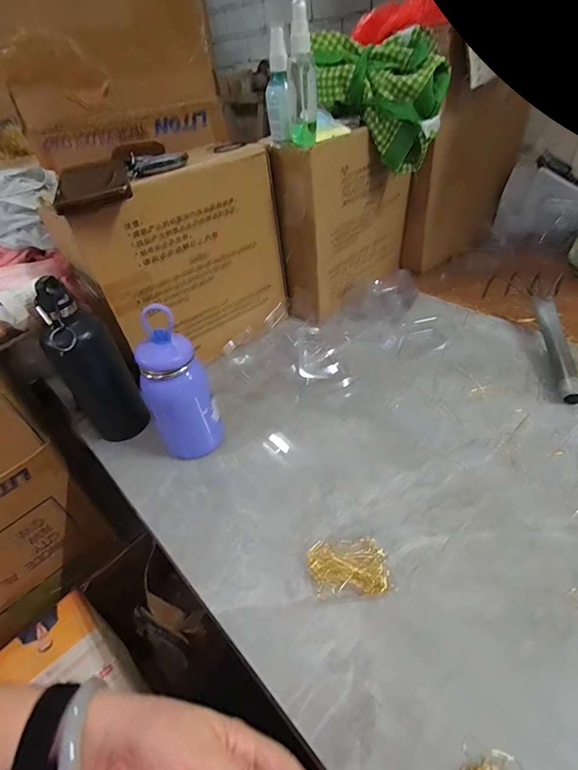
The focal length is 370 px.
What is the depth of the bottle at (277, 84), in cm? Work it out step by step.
Edge pixels: (275, 25), (278, 143)
Real span ≈ 15.6 cm
Span in pixels = sqrt((278 - 275)^2 + (143 - 25)^2) = 118 px
Distance = focal length * real span / span in pixels = 370 * 15.6 / 118 = 48.9 cm
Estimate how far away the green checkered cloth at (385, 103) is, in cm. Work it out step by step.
Edge pixels: (414, 25), (414, 172)
Real span ≈ 21.6 cm
Span in pixels = 172 - 25 = 147 px
Distance = focal length * real span / span in pixels = 370 * 21.6 / 147 = 54.4 cm
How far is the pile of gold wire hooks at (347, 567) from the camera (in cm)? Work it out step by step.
Edge pixels: (306, 566), (388, 566)
Real span ≈ 7.6 cm
Span in pixels = 388 - 306 = 82 px
Distance = focal length * real span / span in pixels = 370 * 7.6 / 82 = 34.3 cm
